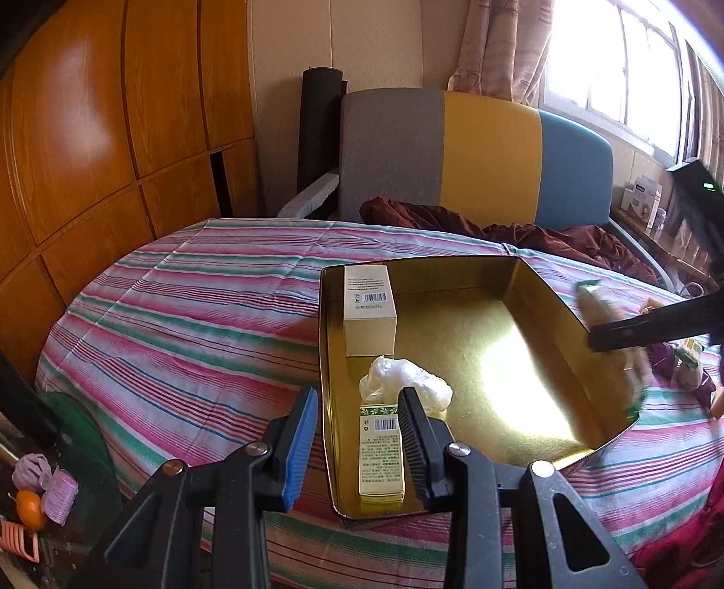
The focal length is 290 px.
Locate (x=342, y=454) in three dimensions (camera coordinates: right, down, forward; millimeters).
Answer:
(-15, 126, 200)

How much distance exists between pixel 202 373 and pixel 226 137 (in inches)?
43.73

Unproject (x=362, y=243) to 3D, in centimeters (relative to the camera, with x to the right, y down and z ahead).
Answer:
(0.1, -8.8, 48.8)

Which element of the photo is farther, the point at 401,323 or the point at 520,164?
the point at 520,164

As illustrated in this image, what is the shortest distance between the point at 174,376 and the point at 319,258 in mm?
283

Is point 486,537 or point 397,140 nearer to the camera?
point 486,537

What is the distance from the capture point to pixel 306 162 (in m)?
1.06

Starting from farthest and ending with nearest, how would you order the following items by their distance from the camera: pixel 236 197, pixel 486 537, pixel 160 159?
pixel 236 197, pixel 160 159, pixel 486 537

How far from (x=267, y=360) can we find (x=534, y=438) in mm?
277

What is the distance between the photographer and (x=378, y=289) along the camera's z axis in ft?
0.95

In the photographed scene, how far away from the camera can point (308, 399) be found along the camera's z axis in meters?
0.10

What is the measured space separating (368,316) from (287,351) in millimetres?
102

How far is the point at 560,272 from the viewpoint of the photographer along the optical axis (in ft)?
1.40

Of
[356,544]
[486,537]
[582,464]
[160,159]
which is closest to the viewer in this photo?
[486,537]

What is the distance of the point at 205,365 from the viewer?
0.28m

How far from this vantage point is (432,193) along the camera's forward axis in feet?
3.13

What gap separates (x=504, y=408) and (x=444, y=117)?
973 mm

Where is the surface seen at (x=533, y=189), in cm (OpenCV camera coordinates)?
(62.4, -39.4, 85.5)

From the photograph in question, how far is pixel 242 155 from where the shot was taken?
1108 millimetres

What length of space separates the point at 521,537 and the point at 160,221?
101.7cm

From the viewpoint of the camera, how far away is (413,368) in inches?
8.65

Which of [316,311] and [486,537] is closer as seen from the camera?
[486,537]

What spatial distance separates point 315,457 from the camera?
19.8 centimetres
